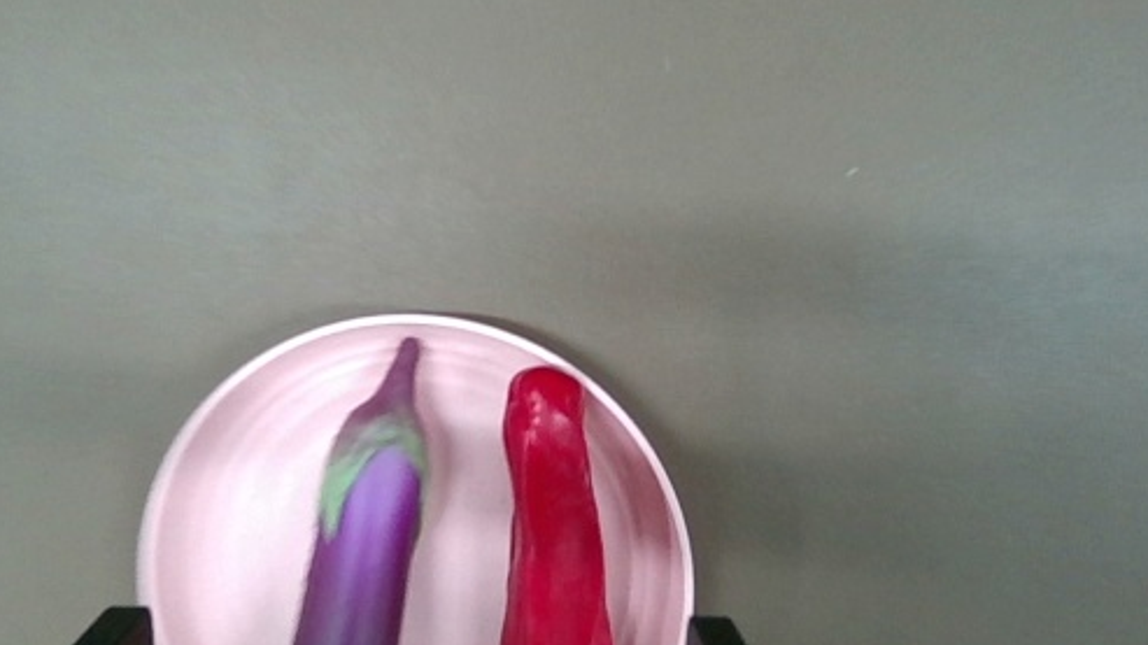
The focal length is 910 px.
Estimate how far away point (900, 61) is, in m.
0.313
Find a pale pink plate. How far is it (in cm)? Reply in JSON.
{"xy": [227, 550], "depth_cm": 34.3}
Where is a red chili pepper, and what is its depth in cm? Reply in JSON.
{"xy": [560, 560], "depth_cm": 29.9}
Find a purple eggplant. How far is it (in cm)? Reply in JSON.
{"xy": [355, 643], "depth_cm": 29.6}
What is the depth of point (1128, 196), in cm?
31.1
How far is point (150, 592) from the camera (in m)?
0.327
